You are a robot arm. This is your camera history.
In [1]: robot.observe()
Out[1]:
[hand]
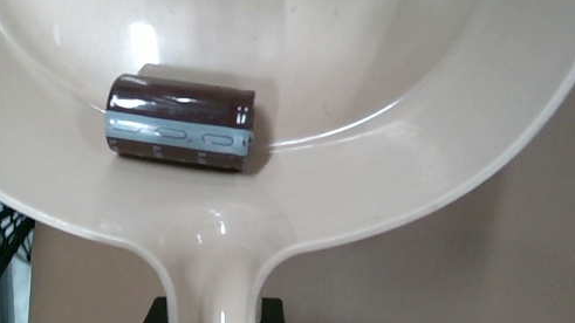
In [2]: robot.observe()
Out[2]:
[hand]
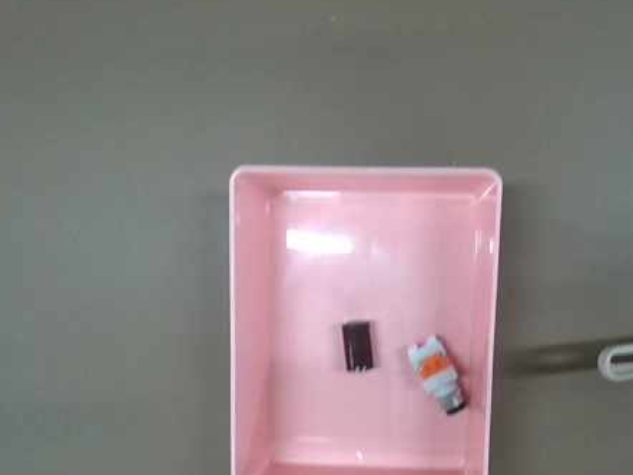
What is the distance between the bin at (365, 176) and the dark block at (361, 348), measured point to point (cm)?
18 cm
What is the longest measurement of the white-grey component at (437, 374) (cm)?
8 cm
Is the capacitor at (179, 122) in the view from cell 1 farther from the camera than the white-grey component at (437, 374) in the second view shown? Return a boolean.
false
